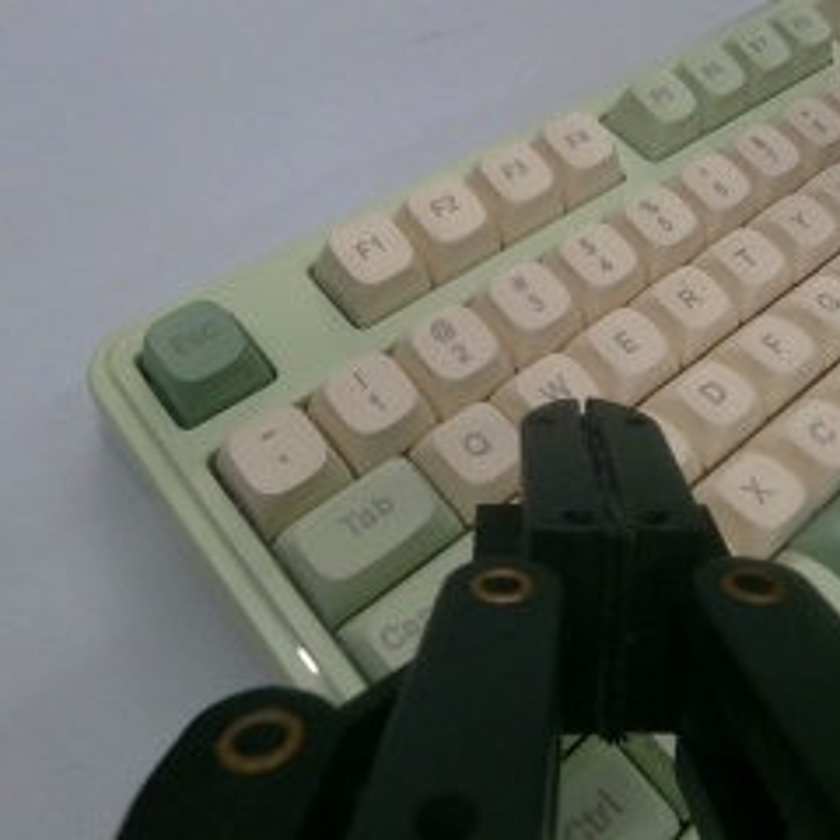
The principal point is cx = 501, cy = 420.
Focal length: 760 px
Estimate where the green Esc key is relative to the camera in 3D, returning x, y, z in inches with axes x right, y up, z backward.
(-2.1, 0.4, -5.3)

